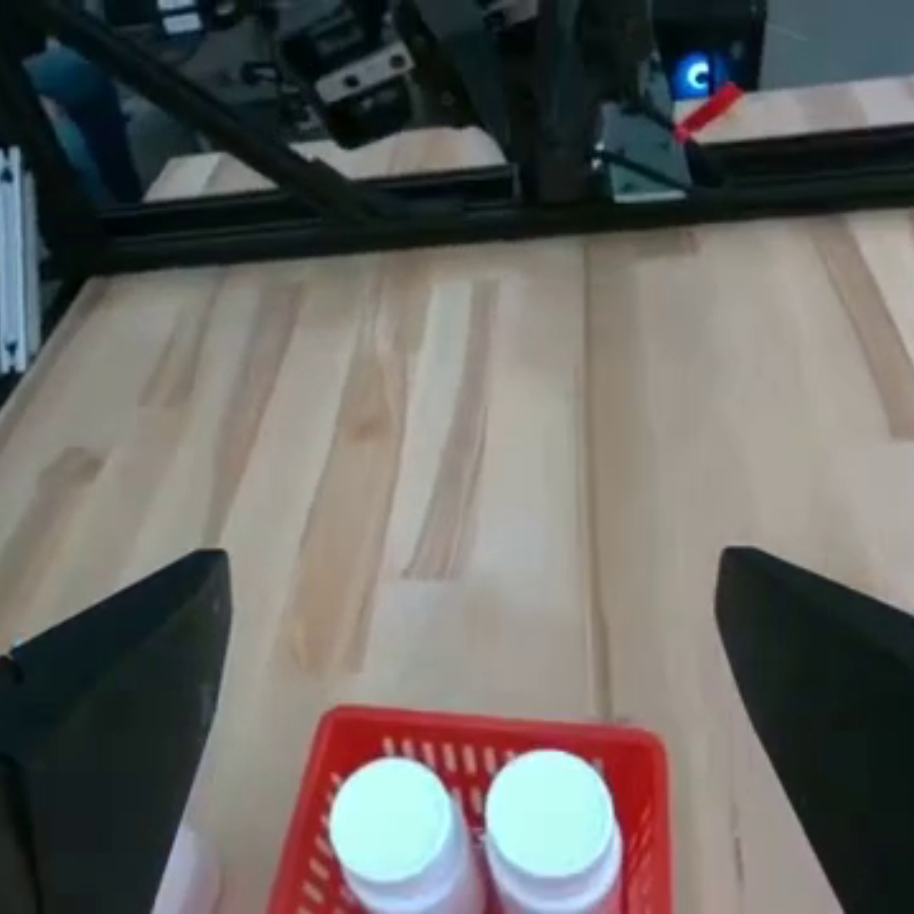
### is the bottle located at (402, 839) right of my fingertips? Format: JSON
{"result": false}

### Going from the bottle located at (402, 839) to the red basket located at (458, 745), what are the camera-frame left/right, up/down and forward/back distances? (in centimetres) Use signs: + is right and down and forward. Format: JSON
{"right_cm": 1.8, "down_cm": -1.2, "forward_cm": 4.0}

